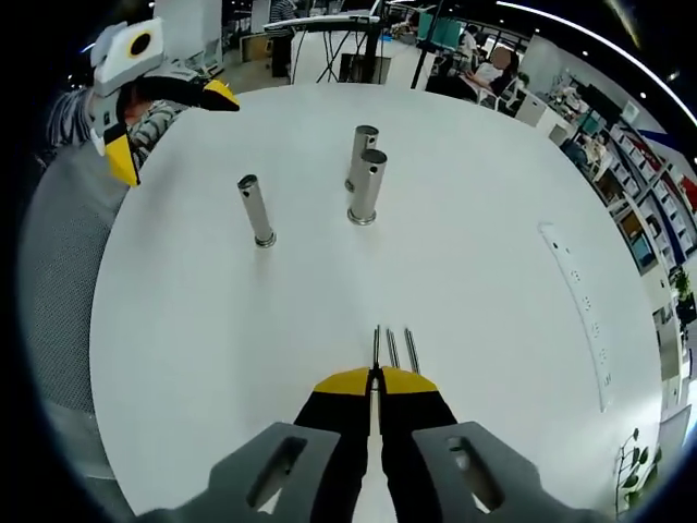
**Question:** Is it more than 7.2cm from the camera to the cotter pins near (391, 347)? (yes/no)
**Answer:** yes

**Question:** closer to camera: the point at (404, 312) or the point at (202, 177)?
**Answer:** the point at (404, 312)

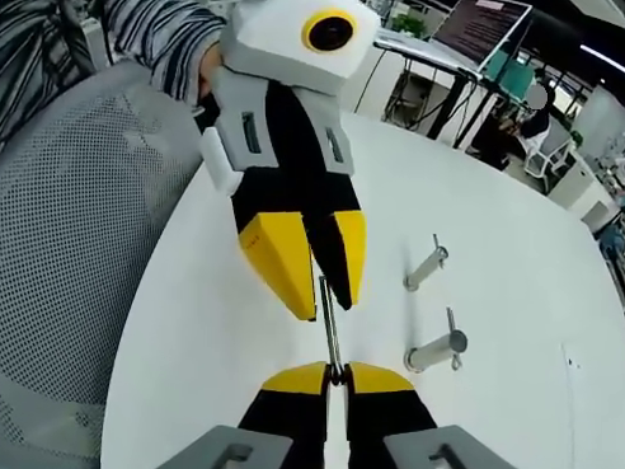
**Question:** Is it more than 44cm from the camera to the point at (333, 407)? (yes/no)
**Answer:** no

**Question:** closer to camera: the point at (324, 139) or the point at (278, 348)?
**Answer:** the point at (324, 139)

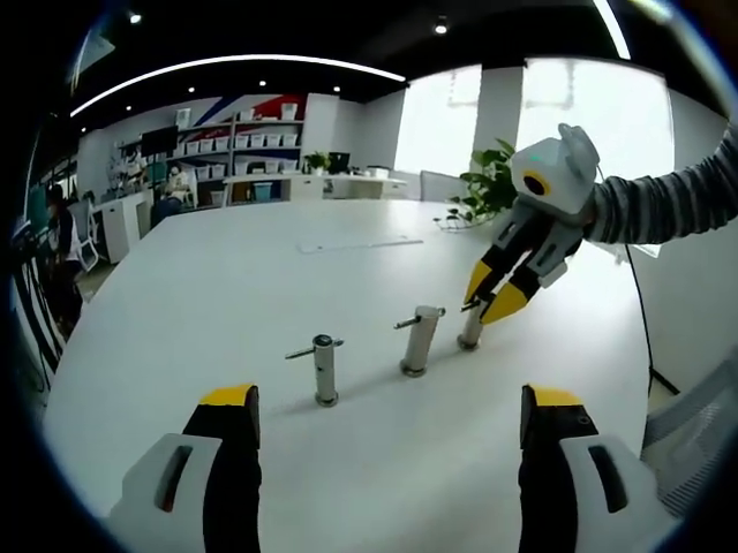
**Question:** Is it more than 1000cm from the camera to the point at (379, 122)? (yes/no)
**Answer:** no

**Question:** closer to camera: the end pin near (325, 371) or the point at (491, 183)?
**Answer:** the end pin near (325, 371)

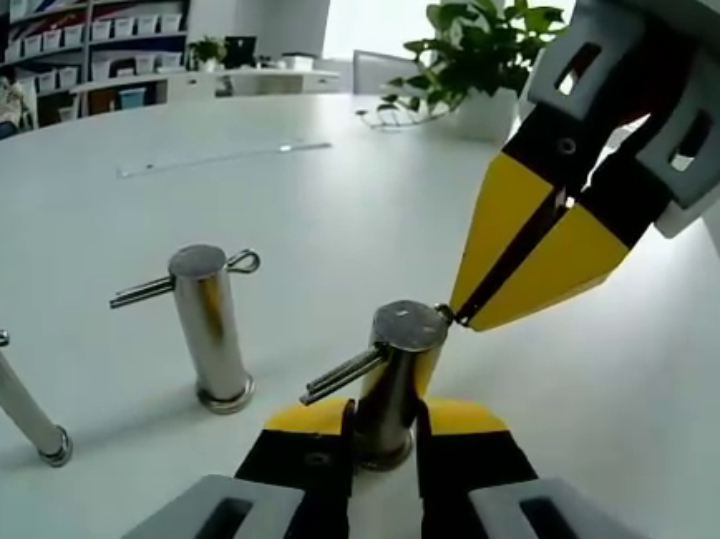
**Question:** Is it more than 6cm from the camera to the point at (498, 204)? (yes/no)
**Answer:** yes

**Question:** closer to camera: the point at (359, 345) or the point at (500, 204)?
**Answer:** the point at (500, 204)

